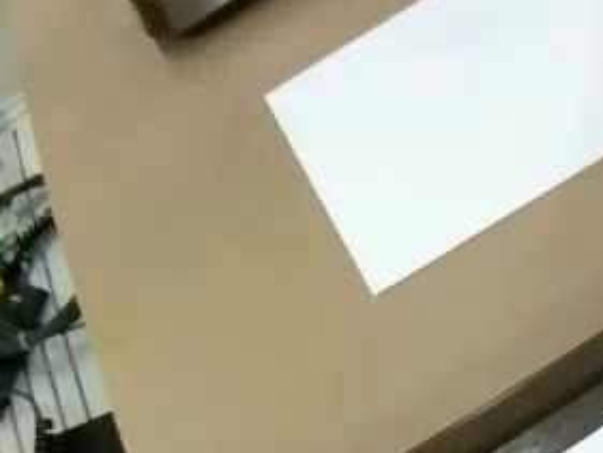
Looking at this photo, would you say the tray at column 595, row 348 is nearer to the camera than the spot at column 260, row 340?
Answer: yes
